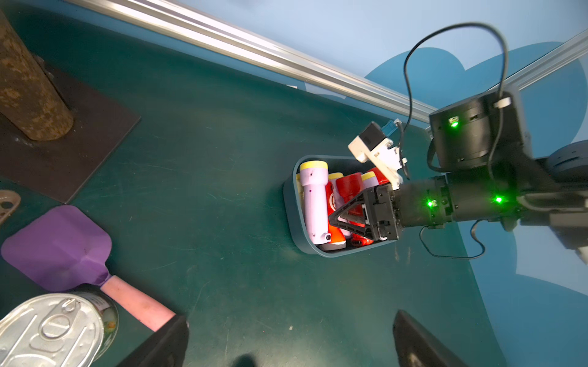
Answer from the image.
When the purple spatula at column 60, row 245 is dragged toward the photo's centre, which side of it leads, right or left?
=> right
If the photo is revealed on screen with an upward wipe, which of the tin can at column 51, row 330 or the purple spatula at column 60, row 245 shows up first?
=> the tin can
